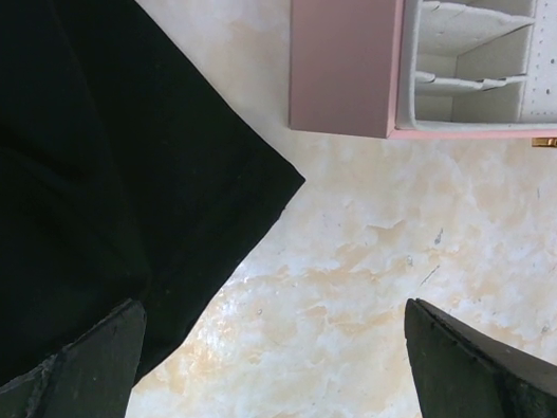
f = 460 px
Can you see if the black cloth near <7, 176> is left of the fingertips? Yes.
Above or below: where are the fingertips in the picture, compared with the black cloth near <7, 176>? Below.
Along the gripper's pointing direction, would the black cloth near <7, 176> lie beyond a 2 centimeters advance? Yes.
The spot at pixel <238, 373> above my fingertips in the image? No.
